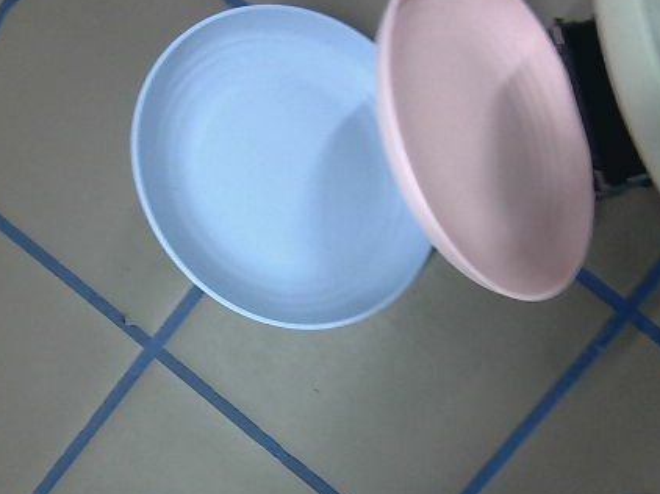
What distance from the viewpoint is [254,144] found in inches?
17.47

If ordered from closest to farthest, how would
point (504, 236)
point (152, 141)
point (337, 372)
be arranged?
point (504, 236)
point (152, 141)
point (337, 372)

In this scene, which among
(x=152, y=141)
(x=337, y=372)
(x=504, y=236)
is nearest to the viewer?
(x=504, y=236)

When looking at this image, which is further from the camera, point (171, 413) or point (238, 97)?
point (171, 413)

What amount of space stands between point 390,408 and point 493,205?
0.501 ft

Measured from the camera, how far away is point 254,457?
18.38 inches

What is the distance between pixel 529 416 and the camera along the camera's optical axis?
44.5cm

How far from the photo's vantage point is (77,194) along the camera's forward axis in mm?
469

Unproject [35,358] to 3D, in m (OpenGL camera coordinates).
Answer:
(-0.195, -0.074, -0.480)

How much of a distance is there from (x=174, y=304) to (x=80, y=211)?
0.085m

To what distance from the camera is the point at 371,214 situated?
0.443 metres

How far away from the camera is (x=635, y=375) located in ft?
1.430

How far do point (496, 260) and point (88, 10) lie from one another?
29.9cm

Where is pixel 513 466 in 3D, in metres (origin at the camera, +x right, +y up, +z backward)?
(0.114, -0.137, -0.448)

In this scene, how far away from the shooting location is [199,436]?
0.470 m

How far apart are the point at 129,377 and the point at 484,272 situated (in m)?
0.254

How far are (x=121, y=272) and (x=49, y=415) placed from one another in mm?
109

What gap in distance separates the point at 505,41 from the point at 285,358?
0.757ft

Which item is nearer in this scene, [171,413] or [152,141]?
[152,141]

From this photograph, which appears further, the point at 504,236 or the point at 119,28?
the point at 119,28

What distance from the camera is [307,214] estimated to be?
0.445m

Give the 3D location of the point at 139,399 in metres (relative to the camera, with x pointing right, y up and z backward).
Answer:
(-0.124, -0.100, -0.473)

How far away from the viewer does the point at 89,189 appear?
468mm
